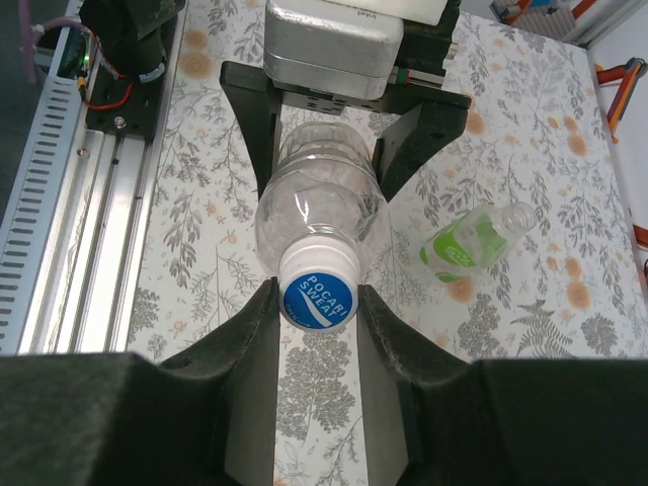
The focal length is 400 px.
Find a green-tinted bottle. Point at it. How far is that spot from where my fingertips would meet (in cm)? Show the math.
Where the fingertips would meet: at (321, 292), depth ≈ 14.9 cm
Green-tinted bottle: at (468, 243), depth ≈ 40.5 cm
Ahead = object depth − fingertip depth = 40.5 − 14.9 = 25.6 cm
Right of the fingertips ≈ 14.7 cm
Down from the fingertips ≈ -1.7 cm
Total distance = √(ahead² + right² + down²) = √(25.6² + 14.7² + (-1.7)²) = 29.6 cm
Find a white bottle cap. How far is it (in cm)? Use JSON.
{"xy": [317, 292], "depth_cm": 13.9}
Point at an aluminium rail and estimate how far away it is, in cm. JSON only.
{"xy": [61, 203], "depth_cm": 40.5}
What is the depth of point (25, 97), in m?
0.427
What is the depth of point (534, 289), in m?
0.545
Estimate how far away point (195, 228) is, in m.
0.437
